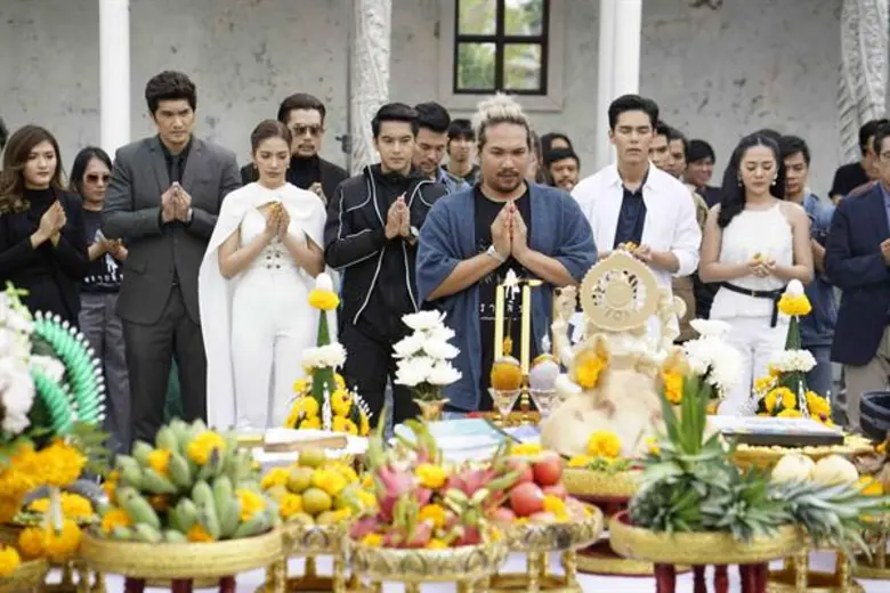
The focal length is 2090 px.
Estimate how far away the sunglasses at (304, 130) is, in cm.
865.0
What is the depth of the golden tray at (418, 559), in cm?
402.0
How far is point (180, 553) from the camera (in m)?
3.947
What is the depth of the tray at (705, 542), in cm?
410.0
